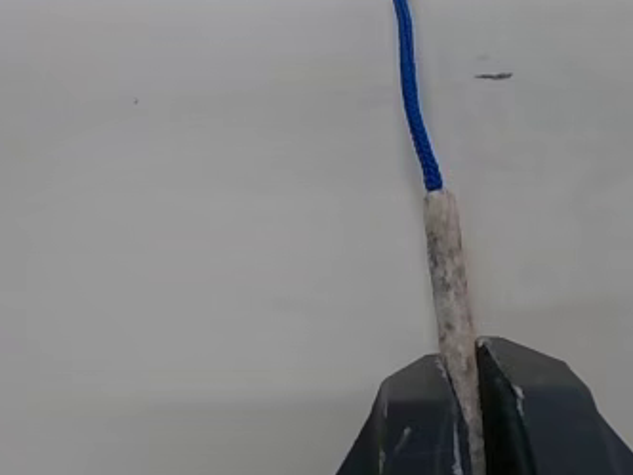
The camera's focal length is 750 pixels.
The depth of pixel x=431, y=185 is 12 centimetres.
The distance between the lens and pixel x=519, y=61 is 13 centimetres.
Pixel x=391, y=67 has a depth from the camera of 13 centimetres.
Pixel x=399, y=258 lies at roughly 11 centimetres from the camera.
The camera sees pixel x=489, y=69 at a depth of 13 centimetres.
